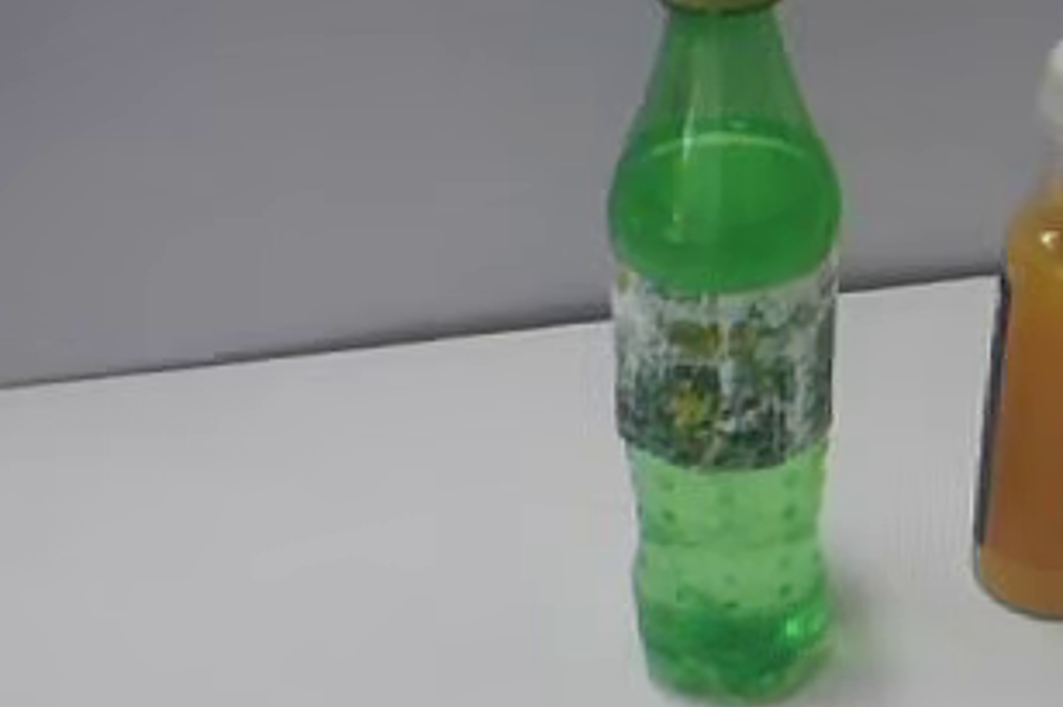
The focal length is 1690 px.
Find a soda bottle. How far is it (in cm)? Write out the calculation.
Location: (729, 187)
Edges: (616, 294), (833, 294)
Size in the image = 833 - 616 = 217 px
True size ≈ 5.2 cm
Depth = focal length × true size / size in the image = 1690 × 5.2 / 217 = 40.5 cm
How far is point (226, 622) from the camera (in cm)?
50.7
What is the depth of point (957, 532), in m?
0.54
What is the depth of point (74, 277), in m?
0.62
